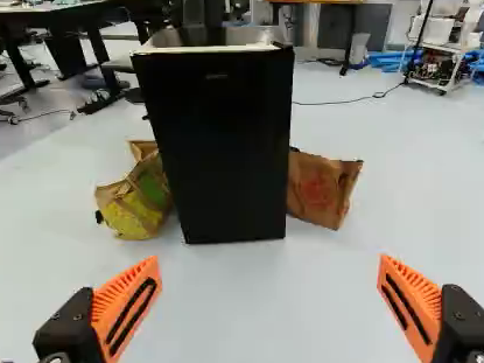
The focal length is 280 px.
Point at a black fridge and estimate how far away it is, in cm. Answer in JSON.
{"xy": [219, 144], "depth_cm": 95.7}
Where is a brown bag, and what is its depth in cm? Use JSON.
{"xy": [323, 192], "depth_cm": 131.3}
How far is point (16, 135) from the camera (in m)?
2.126
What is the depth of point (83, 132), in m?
2.139
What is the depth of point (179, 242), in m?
1.295
